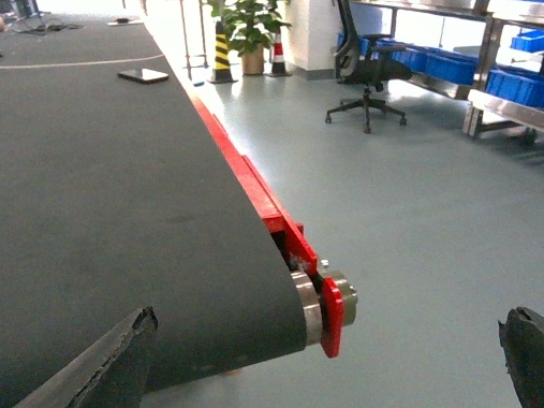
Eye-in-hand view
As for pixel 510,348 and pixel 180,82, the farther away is pixel 180,82.
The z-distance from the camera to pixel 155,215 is 59 centimetres.
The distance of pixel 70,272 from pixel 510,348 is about 47 centimetres.
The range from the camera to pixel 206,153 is 79 centimetres.
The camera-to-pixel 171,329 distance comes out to 41 centimetres.
